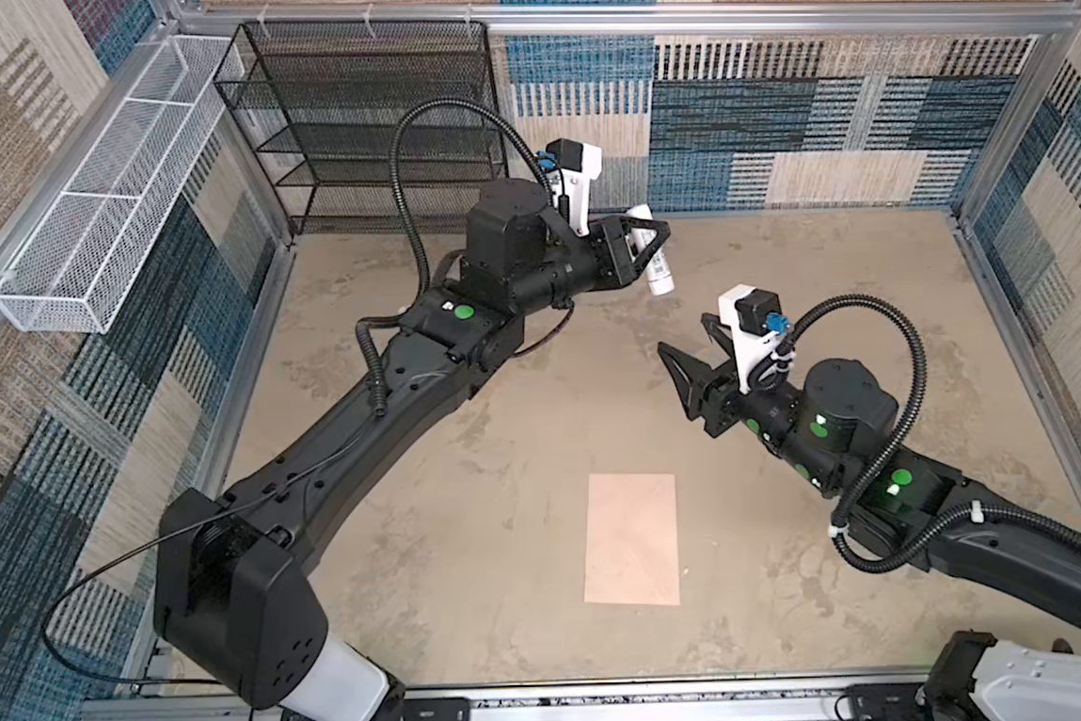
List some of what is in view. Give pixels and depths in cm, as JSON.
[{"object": "pale pink open envelope", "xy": [631, 544], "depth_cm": 88.2}]
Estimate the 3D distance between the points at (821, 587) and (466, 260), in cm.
58.7
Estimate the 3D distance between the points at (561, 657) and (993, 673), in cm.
43.2
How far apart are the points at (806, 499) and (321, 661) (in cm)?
59.8
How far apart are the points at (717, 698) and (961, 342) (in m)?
0.618
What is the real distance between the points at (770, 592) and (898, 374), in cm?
37.7
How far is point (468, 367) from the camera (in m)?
0.554
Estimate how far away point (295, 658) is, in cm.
46.4
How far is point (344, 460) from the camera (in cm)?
47.3
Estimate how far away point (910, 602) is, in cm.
83.1
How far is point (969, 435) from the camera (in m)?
0.967
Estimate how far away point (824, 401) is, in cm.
54.7
